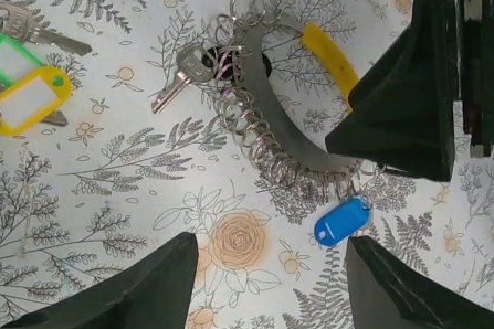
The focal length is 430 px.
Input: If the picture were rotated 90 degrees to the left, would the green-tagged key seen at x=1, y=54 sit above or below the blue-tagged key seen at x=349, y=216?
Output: below
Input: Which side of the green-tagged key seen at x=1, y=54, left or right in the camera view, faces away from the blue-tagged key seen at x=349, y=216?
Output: left
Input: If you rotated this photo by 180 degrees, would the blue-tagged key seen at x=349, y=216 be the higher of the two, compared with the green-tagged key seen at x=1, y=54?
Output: yes
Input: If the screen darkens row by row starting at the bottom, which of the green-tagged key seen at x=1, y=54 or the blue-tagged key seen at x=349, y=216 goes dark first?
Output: the blue-tagged key
